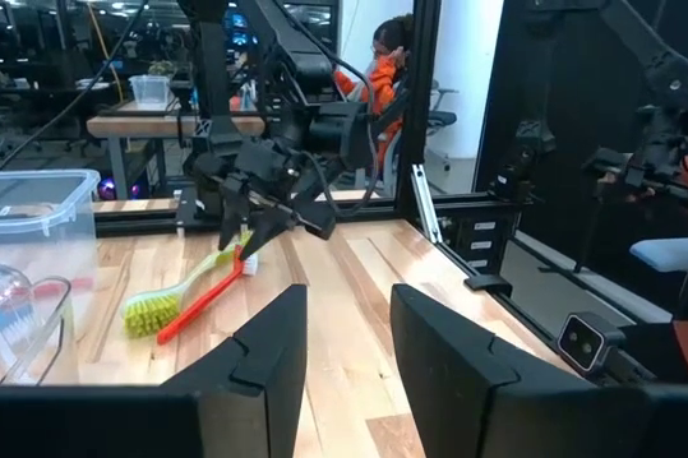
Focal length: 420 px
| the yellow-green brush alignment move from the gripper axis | 7.6 inches left; 7.1 inches down |
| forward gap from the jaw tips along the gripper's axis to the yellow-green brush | 12.1 inches |
